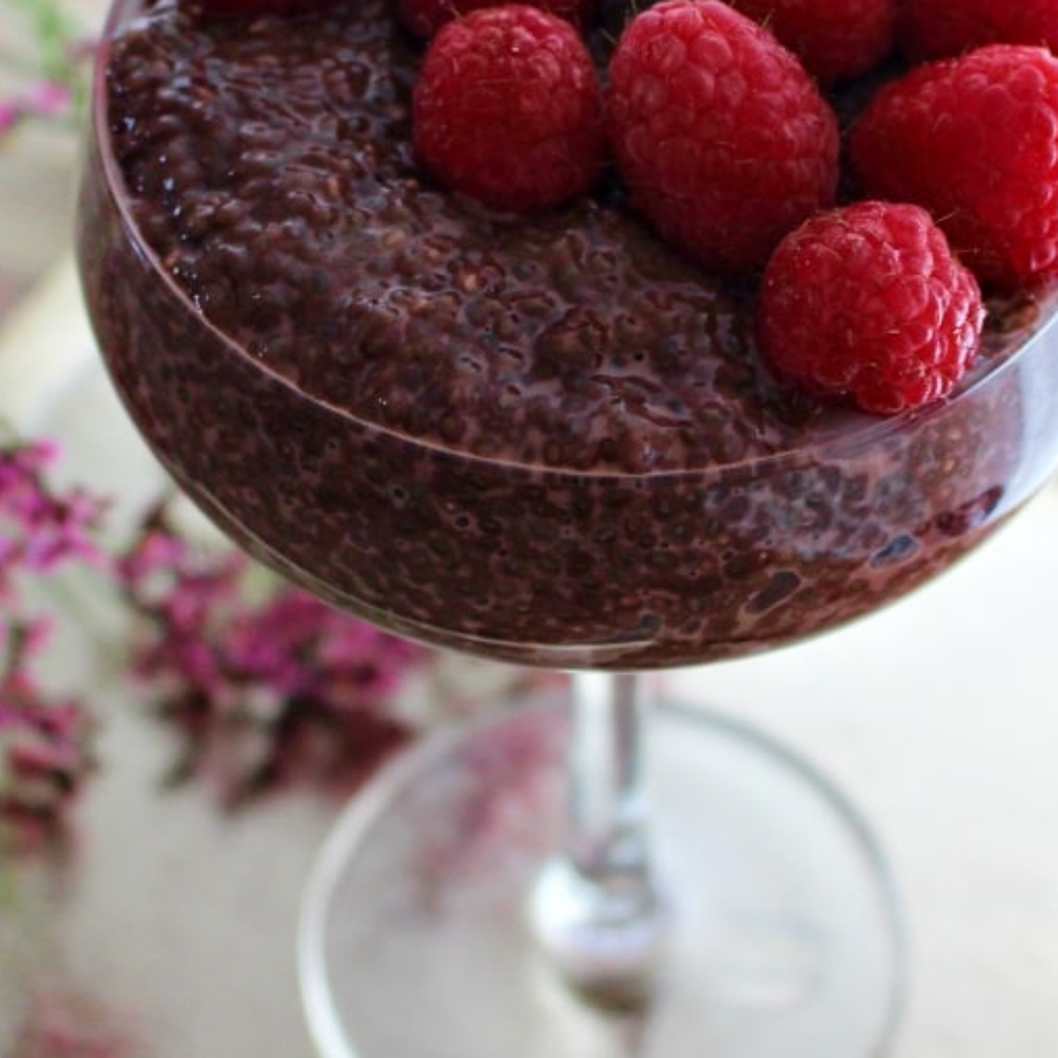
- Could you check if the rim of glass located at (561, 471) is closer to the camera than 50 cm?
= yes
- Could you check if the raspberry located at (990, 159) is closer to the camera than 12 cm?
= no
- Could you check if the glass stem located at (605, 850) is closer to the camera than 30 cm?
= no
- Could you check if the surface at (396, 382) is closer to the camera than 20 cm?
= no
- Could you check if the surface at (398, 530) is closer to the camera than 20 cm?
= no
